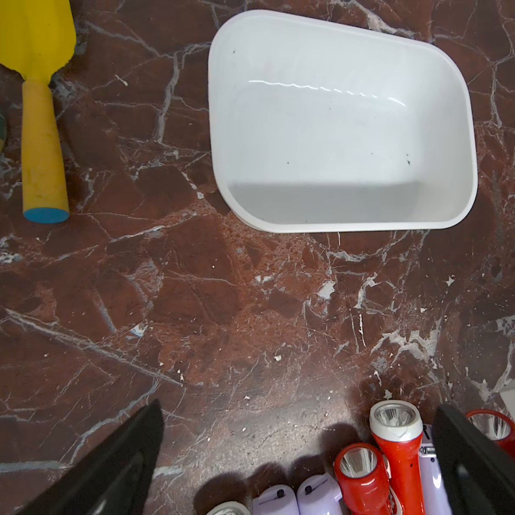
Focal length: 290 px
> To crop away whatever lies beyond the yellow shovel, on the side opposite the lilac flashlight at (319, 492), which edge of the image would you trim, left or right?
left
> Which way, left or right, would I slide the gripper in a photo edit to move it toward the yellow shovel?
left
